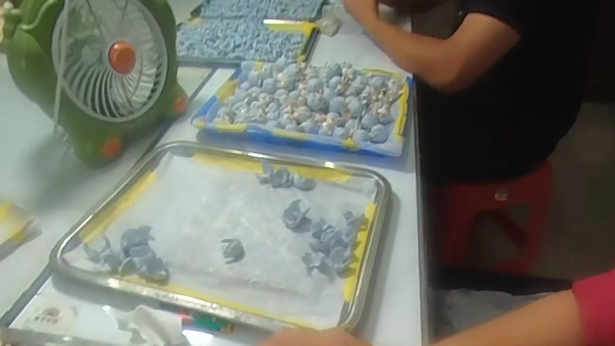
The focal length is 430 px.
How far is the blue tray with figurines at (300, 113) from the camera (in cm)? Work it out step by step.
Endpoints: (192, 117), (403, 145)
Actual size: about 35.0 cm
Size in the image = sqrt((403 - 192)^2 + (145 - 117)^2) = 213 px
Depth = focal length * actual size / size in the image = 430 * 35.0 / 213 = 70.7 cm
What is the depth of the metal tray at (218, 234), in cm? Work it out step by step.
Endpoints: (51, 250), (363, 307)
Actual size: about 38.7 cm
Size in the image = sqrt((363 - 51)^2 + (307 - 250)^2) = 317 px
Depth = focal length * actual size / size in the image = 430 * 38.7 / 317 = 52.5 cm
